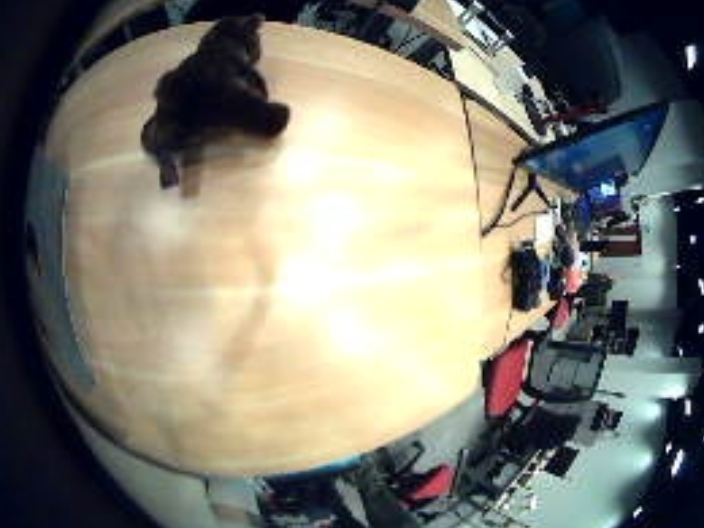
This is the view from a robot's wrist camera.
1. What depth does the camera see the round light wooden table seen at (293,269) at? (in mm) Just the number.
248
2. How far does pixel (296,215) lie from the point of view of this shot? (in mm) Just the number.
244
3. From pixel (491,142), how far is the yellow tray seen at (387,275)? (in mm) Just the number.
Not found
